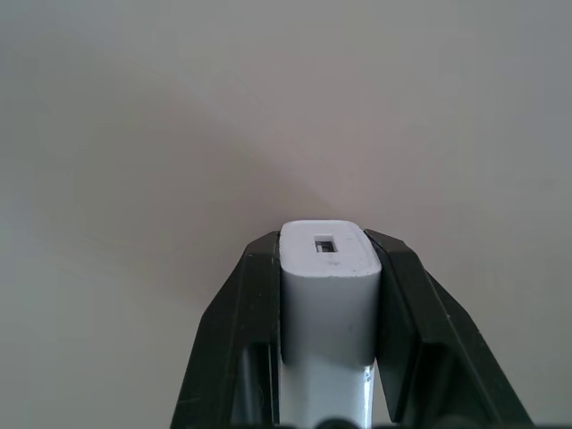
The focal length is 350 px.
viewer distance to pixel (405, 246) (millimeters): 83
pixel (334, 202) distance from viewpoint (millimeters): 113
pixel (333, 241) depth (millimeters): 87
distance camera to pixel (370, 303) (millimeters): 75
pixel (305, 84) compared to pixel (345, 284), nearer: pixel (345, 284)
